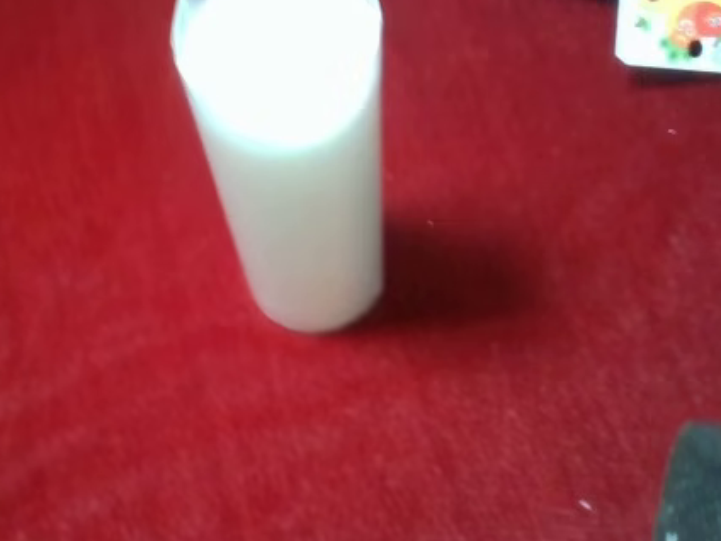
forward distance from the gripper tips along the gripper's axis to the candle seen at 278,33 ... 137 mm
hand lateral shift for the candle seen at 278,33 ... right: 10 mm
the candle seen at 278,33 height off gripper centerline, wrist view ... up: 29 mm
